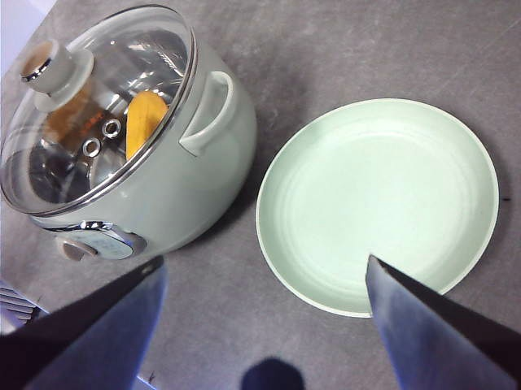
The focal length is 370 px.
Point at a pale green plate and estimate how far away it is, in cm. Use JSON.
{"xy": [386, 178], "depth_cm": 33.1}
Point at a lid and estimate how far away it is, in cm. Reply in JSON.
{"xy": [63, 149], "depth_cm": 39.7}
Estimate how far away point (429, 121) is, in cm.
32.0
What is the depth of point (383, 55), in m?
0.398
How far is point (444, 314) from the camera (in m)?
0.083
